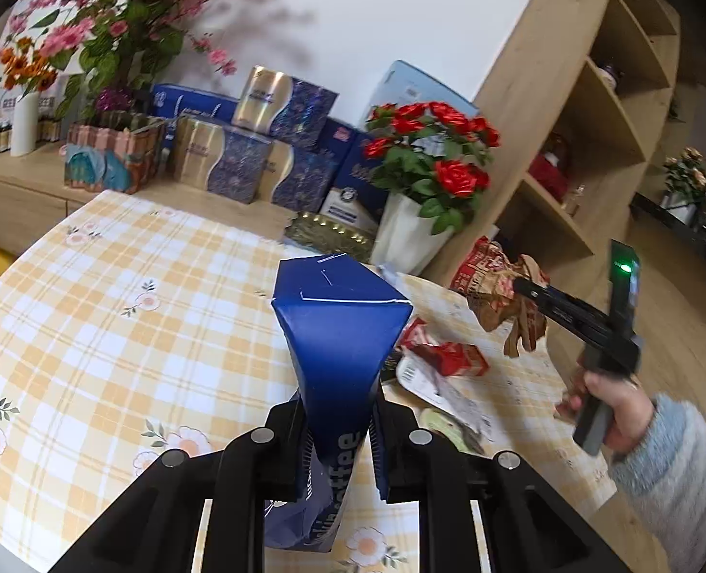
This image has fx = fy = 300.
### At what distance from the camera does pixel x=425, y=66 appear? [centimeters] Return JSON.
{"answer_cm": 68.3}

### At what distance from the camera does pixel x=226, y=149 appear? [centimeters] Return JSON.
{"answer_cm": 58.7}

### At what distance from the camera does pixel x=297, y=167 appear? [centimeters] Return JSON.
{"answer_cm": 68.6}

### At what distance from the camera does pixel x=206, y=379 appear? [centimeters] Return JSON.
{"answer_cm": 24.8}

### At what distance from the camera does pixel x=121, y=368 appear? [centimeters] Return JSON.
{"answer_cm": 20.3}

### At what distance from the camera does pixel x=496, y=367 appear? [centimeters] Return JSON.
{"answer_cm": 54.4}

